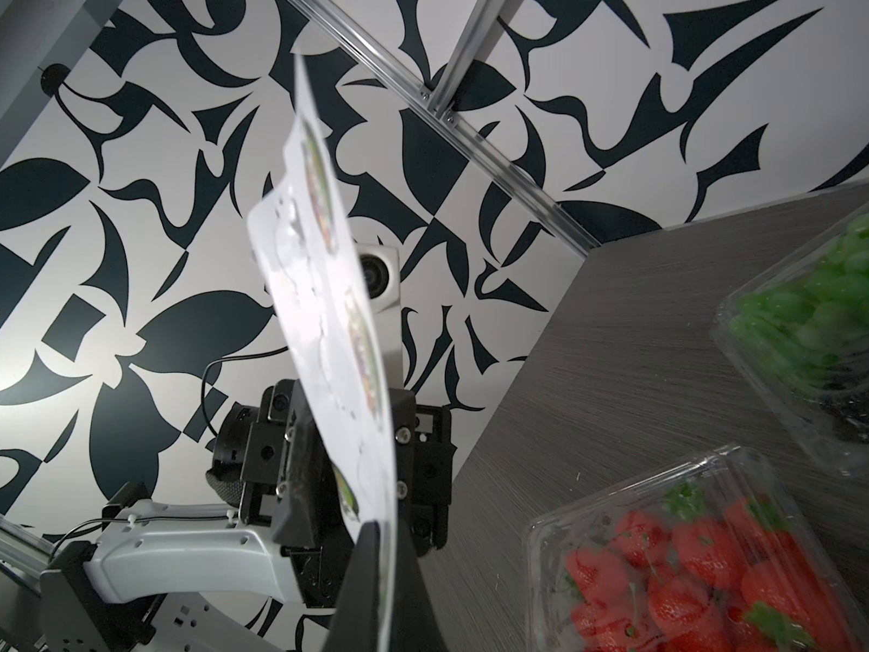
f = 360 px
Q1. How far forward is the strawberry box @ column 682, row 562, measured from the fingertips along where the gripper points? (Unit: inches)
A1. Approx. 4.0 in.

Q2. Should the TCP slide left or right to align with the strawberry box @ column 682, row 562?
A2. Right.

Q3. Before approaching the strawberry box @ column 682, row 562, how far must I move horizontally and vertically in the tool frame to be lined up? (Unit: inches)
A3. Right: 8.3 in, then down: 6.6 in.

